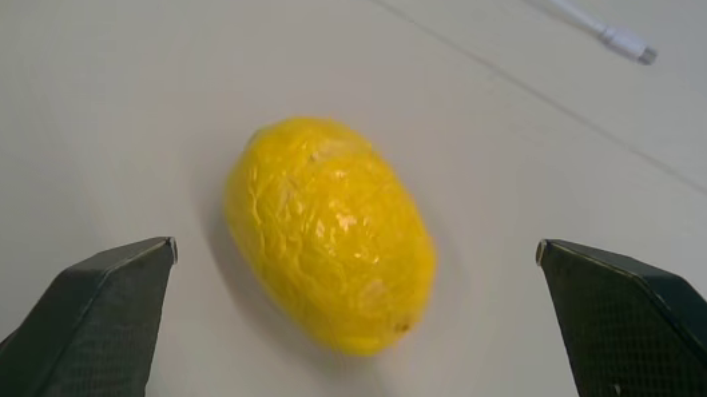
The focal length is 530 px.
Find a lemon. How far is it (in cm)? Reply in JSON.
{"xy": [326, 227], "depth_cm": 13.7}
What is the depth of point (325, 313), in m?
0.14
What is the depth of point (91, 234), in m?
0.17
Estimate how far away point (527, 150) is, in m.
0.23
